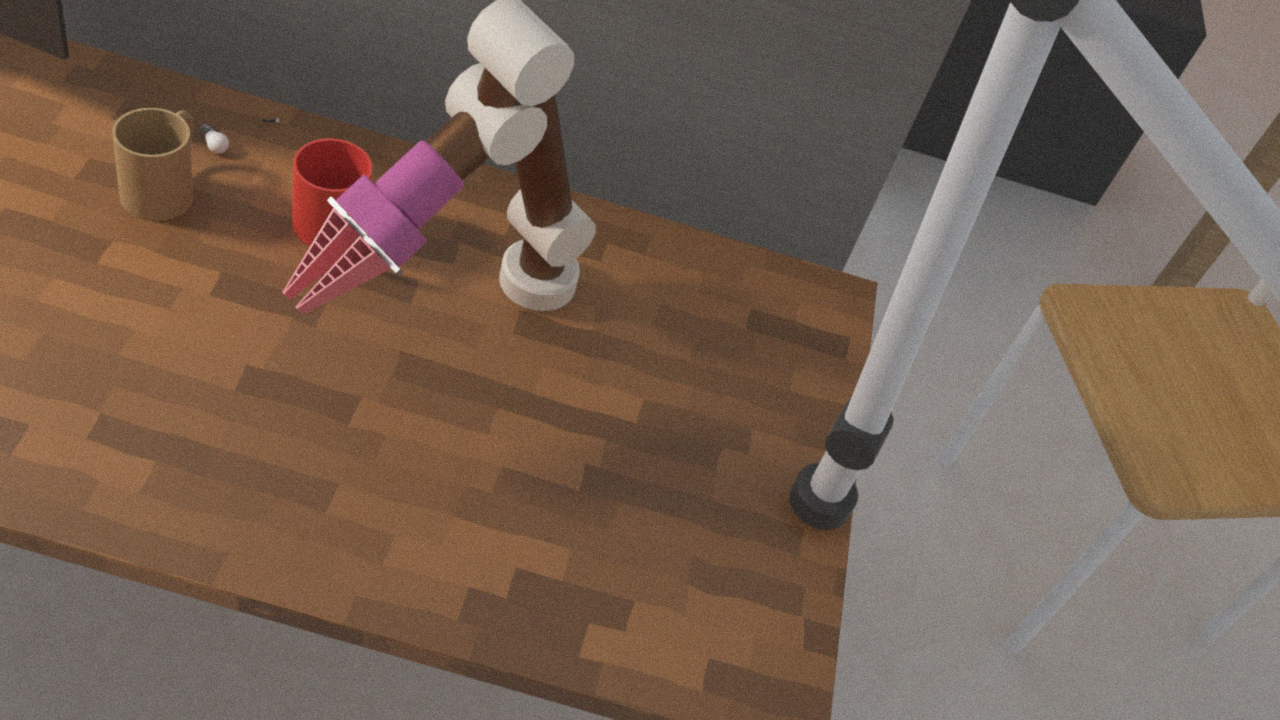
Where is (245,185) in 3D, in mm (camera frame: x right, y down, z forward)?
(-466, -206, 1558)

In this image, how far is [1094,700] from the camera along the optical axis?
7.163 ft

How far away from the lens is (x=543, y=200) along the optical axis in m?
1.398

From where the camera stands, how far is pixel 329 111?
6.618 feet

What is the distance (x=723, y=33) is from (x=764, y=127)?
0.529 ft

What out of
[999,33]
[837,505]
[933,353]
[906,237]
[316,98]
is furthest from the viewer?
[906,237]

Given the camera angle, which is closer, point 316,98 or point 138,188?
point 138,188

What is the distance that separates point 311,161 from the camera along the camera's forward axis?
4.956 ft

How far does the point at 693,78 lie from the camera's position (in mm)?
1843

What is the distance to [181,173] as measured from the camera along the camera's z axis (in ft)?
4.805

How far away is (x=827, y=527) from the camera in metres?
1.408

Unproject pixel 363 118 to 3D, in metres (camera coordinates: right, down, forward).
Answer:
(-0.422, -0.369, 2.014)

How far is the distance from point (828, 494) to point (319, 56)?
3.449ft

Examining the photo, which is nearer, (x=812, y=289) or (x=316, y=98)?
(x=812, y=289)

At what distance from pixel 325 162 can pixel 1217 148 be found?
0.967 metres

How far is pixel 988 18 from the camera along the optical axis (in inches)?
108.27

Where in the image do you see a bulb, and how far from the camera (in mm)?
[214,139], 1563 mm

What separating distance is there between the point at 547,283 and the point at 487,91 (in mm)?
315
